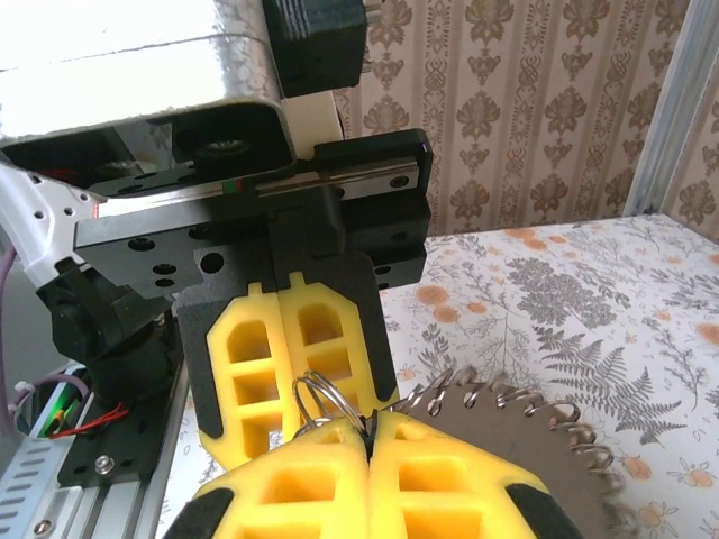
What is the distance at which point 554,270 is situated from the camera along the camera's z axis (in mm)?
577

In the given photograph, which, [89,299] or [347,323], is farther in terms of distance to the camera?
[89,299]

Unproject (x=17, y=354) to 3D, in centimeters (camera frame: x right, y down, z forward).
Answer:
(-37.2, 9.2, 46.7)

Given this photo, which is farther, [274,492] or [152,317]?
[152,317]

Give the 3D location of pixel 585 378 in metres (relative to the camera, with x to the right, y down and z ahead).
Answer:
(0.212, 0.104, 0.414)

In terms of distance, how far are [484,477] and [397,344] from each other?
0.403m

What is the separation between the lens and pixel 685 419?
371 mm

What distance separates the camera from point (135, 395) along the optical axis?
0.388 metres

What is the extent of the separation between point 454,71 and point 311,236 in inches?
23.45

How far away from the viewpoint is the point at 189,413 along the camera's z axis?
15.51 inches

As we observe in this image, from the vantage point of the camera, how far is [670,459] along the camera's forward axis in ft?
1.115

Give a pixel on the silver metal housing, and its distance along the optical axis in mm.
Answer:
(135, 67), 59 mm

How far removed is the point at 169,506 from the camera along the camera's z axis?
322 millimetres

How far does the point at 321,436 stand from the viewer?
0.079m

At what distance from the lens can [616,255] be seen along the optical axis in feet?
1.977

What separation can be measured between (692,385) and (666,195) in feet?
1.540

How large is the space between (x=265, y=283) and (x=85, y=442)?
1.147ft

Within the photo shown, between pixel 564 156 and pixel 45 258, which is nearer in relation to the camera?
pixel 45 258
